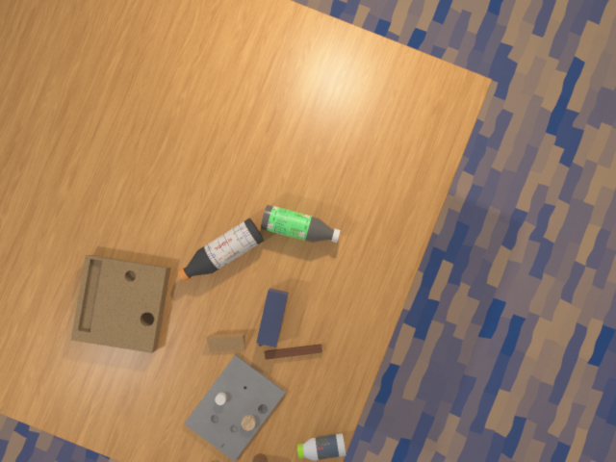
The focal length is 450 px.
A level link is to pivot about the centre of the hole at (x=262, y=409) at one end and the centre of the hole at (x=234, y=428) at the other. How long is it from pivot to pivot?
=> 80 millimetres.
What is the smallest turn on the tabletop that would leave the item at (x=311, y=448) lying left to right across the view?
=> 9°.
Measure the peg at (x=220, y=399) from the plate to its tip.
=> 15 millimetres.
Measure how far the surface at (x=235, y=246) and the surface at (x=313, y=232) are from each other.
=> 177 millimetres.
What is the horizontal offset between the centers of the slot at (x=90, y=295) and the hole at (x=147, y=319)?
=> 141 millimetres.
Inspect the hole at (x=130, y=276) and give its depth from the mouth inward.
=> 15 millimetres.
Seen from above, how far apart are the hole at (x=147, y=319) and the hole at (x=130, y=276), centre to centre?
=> 106 millimetres.
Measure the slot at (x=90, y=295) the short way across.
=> 28 millimetres.
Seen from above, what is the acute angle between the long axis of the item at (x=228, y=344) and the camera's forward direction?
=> 84°.
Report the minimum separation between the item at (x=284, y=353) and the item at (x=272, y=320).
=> 16 millimetres.
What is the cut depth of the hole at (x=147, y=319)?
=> 32 millimetres.
